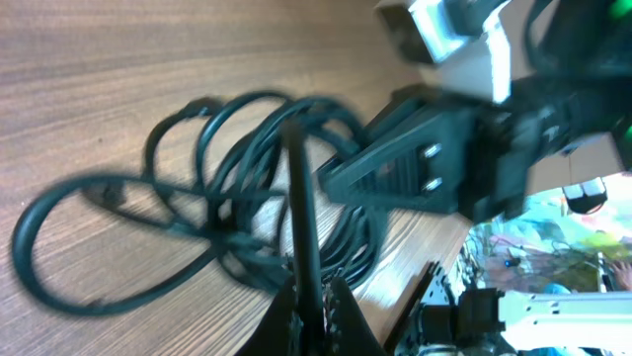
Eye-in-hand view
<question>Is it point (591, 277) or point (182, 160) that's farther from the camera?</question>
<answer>point (591, 277)</answer>
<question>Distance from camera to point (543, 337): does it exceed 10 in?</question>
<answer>Yes.</answer>
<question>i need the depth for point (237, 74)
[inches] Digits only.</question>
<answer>18.1</answer>
